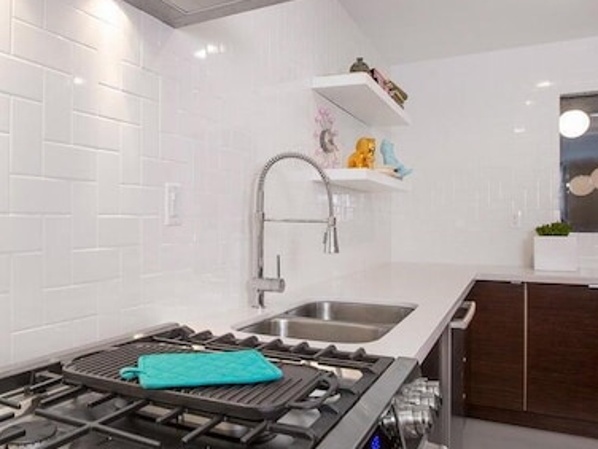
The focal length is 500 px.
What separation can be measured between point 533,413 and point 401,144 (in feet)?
6.82

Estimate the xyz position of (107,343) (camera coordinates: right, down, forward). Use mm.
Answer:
(-440, 273, 1106)

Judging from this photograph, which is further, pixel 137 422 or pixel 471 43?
pixel 471 43

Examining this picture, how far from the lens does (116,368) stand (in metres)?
0.87

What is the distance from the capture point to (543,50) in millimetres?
3543

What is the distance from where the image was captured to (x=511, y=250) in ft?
11.7

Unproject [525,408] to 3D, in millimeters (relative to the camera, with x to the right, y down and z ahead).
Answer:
(1313, 1074, 2898)

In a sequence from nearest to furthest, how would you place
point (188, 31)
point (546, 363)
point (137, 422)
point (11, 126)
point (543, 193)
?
point (137, 422) → point (11, 126) → point (188, 31) → point (546, 363) → point (543, 193)

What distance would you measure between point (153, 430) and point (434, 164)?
3413 mm

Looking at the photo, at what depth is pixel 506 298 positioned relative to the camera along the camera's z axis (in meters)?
2.95

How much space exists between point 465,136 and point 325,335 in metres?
2.51

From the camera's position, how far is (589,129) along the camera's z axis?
137 inches

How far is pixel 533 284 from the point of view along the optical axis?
9.53 feet

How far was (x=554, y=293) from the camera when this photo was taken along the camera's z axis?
9.38 ft

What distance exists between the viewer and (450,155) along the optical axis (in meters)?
3.77

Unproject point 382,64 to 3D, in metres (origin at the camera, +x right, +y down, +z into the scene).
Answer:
(0.61, -1.17, 3.78)

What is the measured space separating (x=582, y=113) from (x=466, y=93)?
2.51 feet

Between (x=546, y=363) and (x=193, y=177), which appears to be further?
(x=546, y=363)

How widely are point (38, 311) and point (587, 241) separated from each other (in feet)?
11.2

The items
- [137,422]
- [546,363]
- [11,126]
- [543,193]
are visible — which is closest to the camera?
[137,422]

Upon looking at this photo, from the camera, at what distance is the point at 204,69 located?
1.55 metres

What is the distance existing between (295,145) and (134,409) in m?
1.63

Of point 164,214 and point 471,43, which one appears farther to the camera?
point 471,43
